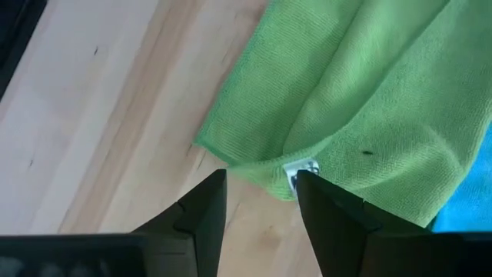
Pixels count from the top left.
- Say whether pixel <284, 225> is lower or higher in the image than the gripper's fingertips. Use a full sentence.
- In the image, pixel <284, 225> appears lower than the gripper's fingertips.
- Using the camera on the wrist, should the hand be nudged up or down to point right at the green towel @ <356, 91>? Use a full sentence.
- For pointing at the green towel @ <356, 91>, the required shift in the wrist image is up.
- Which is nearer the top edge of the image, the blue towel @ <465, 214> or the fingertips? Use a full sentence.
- The fingertips are closer to the top edge than the blue towel @ <465, 214>.
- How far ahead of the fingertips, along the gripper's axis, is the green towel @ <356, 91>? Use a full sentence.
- The approach-axis offset between the TCP and the green towel @ <356, 91> is 4.2 inches.
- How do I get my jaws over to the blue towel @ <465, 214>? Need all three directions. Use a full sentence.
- I can touch the blue towel @ <465, 214> with my fingertips by moving 6.9 inches right, 3.1 inches down and 3.1 inches forward.
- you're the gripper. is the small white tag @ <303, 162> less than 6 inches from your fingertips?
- yep
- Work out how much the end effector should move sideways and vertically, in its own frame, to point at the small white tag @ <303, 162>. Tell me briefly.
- You'd move 1.3 inches right and 1.0 inches down.
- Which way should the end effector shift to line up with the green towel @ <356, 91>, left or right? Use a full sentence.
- For alignment with the green towel @ <356, 91>, the direction of travel is right.
